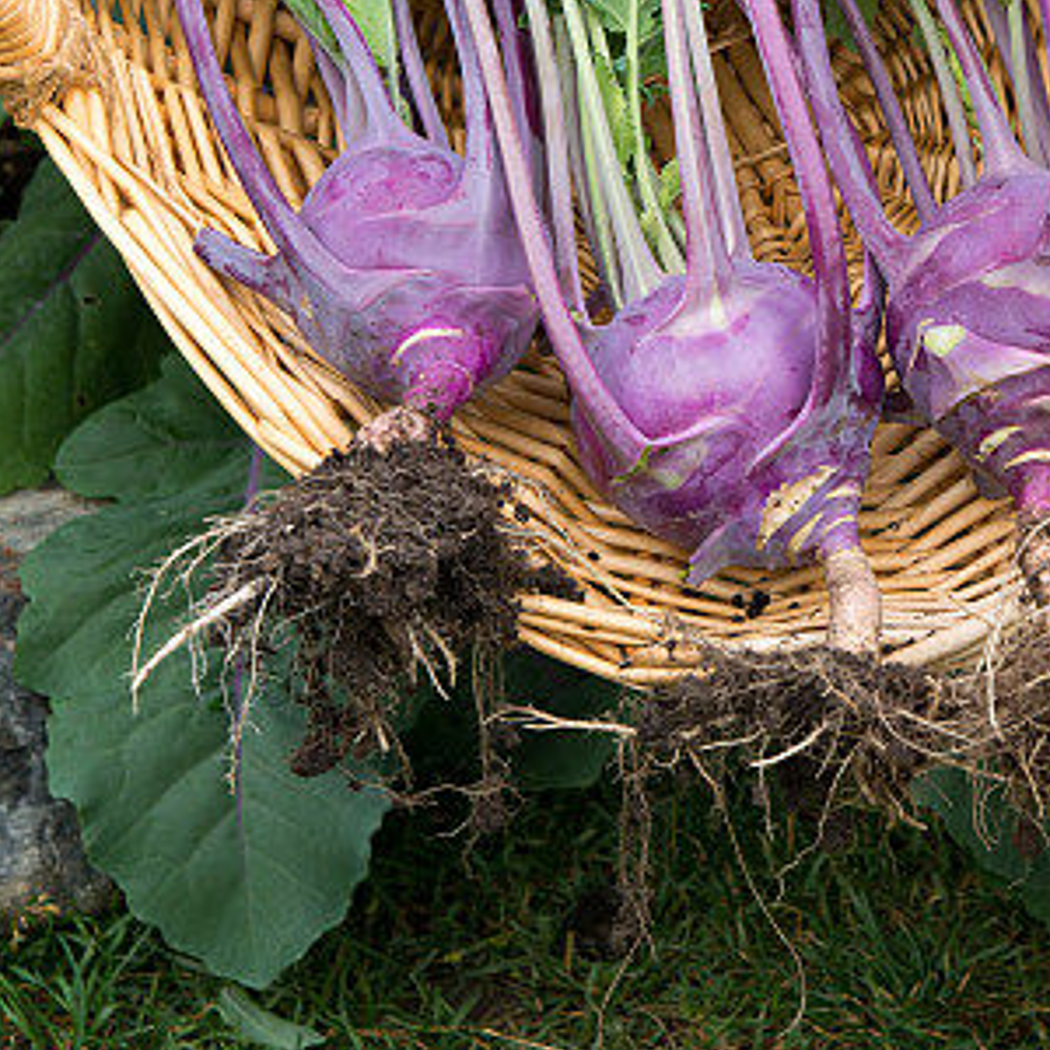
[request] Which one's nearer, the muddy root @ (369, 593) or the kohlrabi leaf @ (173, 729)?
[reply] the muddy root
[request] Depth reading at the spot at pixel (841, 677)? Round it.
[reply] 1.2 m
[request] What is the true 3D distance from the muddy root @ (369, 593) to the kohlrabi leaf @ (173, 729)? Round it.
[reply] 0.3 m
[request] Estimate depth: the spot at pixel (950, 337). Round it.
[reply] 1.3 m
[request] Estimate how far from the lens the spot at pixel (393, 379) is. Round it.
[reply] 1.3 m
